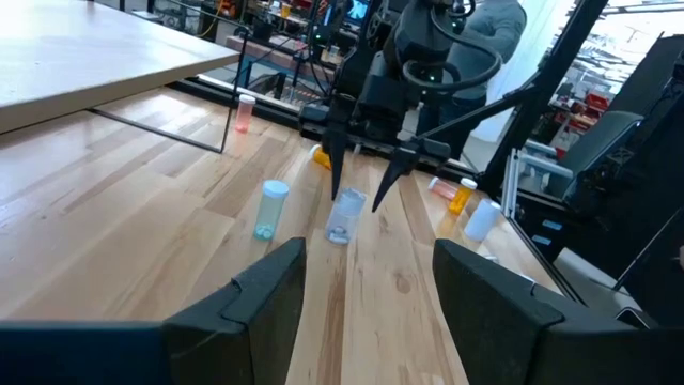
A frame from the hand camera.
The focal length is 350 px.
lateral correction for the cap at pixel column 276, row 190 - Left
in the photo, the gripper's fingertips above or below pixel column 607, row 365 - Above
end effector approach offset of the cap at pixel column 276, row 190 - 9.2 in
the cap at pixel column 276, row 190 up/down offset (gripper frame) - Down: 2.4 in
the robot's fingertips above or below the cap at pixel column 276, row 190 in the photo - Below
